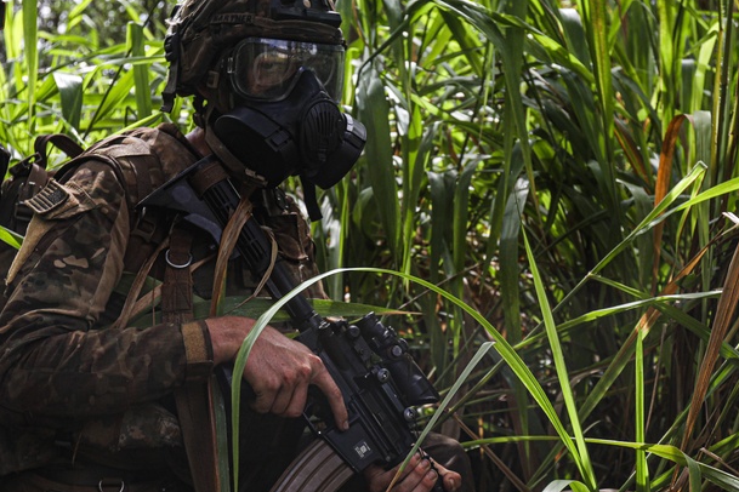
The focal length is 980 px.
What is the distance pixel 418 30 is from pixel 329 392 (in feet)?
4.15

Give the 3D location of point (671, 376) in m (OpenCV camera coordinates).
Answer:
(0.56, 0.24, 1.77)

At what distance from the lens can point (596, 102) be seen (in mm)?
1936

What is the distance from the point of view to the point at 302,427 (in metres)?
1.69

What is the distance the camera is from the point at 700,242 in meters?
1.72

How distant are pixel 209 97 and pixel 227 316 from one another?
1.37 feet

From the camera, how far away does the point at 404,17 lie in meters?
1.96

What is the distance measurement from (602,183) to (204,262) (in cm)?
78

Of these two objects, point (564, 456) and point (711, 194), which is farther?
point (564, 456)

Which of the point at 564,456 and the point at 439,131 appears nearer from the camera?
the point at 564,456

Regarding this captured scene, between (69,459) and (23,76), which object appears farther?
(23,76)

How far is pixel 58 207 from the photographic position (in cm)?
152

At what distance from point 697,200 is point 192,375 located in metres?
0.80

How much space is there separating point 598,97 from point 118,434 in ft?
3.52

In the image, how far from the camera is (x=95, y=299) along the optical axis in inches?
60.8

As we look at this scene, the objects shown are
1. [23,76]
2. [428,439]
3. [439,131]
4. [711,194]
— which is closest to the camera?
[711,194]

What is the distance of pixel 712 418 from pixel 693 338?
24 centimetres

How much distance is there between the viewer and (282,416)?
1.57 metres

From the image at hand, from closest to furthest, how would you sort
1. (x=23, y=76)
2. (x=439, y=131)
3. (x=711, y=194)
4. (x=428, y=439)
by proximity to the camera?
(x=711, y=194) < (x=428, y=439) < (x=439, y=131) < (x=23, y=76)

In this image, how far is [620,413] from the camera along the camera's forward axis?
1911mm

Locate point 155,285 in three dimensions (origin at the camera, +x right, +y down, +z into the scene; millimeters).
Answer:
(-351, 65, 1629)

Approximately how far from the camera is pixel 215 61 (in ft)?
5.52

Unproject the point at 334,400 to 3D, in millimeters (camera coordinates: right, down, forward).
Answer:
(-57, 252, 1592)
